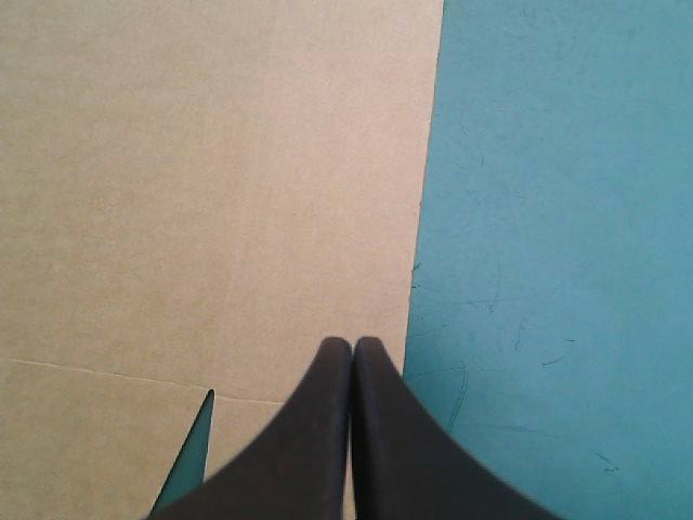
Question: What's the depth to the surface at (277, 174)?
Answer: 30.9 centimetres.

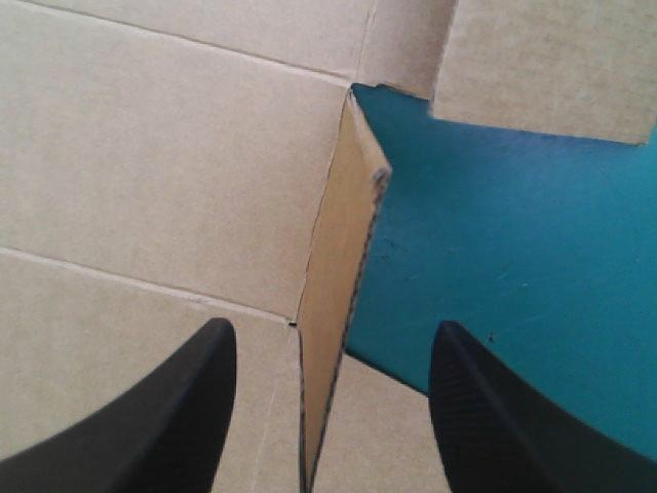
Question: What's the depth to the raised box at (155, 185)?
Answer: 20.0 centimetres.

